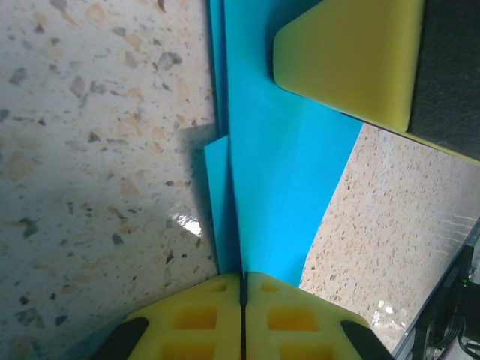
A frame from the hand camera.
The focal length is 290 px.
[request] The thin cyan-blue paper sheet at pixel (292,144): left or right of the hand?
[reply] Right
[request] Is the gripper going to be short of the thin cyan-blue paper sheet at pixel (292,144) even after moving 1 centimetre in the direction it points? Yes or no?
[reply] Yes
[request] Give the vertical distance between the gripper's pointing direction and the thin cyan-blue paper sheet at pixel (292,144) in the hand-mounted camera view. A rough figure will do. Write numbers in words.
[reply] Four centimetres up
